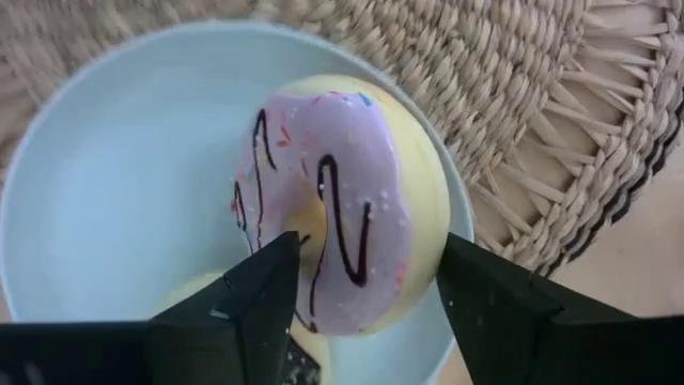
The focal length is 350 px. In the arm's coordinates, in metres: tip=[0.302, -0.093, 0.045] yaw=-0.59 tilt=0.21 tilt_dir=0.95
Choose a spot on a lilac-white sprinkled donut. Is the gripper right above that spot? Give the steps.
Lilac-white sprinkled donut: at (340, 181)
Spot straight below the gripper: (373, 249)
Error right in the image ≈ -0.011 m
Error up in the image ≈ 0.023 m
Image right, in the arm's axes = (cos(yaw), sin(yaw)) = (cos(-0.59), sin(-0.59)) = (0.831, -0.556)
Image up, in the arm's axes = (-sin(yaw), cos(yaw)) = (0.556, 0.831)
Move = error right × image right + error up × image up = -0.011 × (0.831, -0.556) + 0.023 × (0.556, 0.831) = (0.004, 0.025) m
New position = tip + move = (0.302, -0.093) + (0.004, 0.025) = (0.306, -0.068) m
Distance to move = √(0.004² + 0.025²) = 0.025 m
Lined up (within 0.02 m)? 0.025 ≥ 0.02, so no
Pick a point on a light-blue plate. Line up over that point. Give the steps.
Light-blue plate: at (118, 222)
Spot straight below the gripper: (373, 249)
Error right in the image ≈ -0.105 m
Error up in the image ≈ -0.002 m
Image right, in the arm's axes = (cos(yaw), sin(yaw)) = (cos(-0.59), sin(-0.59)) = (0.831, -0.556)
Image up, in the arm's axes = (-sin(yaw), cos(yaw)) = (0.556, 0.831)
Move = error right × image right + error up × image up = -0.105 × (0.831, -0.556) + (-0.002) × (0.556, 0.831) = (-0.088, 0.057) m
New position = tip + move = (0.302, -0.093) + (-0.088, 0.057) = (0.214, -0.036) m
Distance to move = √((-0.088)² + 0.057²) = 0.105 m
Lined up before the move (within 0.02 m)? 0.105 ≥ 0.02, so no
